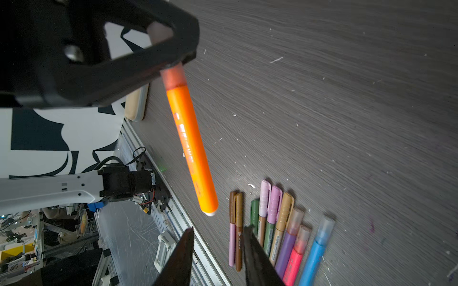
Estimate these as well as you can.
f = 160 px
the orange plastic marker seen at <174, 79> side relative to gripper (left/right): left
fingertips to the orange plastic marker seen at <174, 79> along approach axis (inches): 1.9
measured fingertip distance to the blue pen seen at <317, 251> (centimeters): 20.4
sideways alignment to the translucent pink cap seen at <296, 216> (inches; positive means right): +4.6
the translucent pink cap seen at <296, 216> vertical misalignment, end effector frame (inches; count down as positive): +4.3
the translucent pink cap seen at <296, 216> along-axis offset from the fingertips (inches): 4.2
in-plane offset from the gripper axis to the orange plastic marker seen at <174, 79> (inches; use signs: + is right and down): -1.1, -3.0
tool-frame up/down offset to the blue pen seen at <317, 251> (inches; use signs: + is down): +5.3
